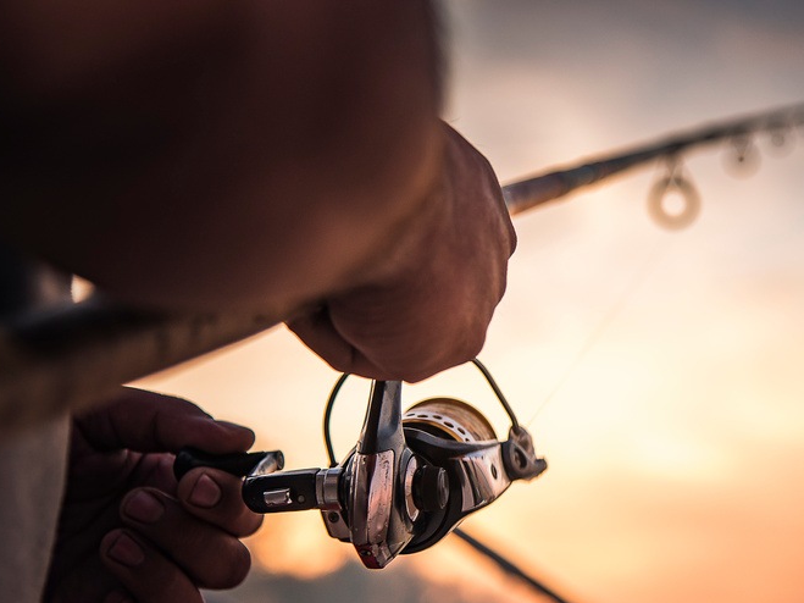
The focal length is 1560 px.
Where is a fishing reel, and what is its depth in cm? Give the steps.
Location: (395, 474)
Endpoints: (179, 474), (542, 459)
Size in the image = sqrt((542 - 179)**2 + (474 - 459)**2) = 363 px
Real size ~ 13.1 cm
Distance from the camera = focal length * real size / size in the image = 1560 * 13.1 / 363 = 56.3 cm
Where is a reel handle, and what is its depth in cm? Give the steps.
Location: (228, 462)
Endpoints: (172, 463), (286, 462)
Size in the image = sqrt((286 - 172)**2 + (463 - 462)**2) = 114 px
Real size ~ 4.5 cm
Distance from the camera = focal length * real size / size in the image = 1560 * 4.5 / 114 = 61.6 cm
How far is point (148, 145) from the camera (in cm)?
39.5
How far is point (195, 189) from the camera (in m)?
0.402
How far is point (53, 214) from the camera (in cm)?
40.1
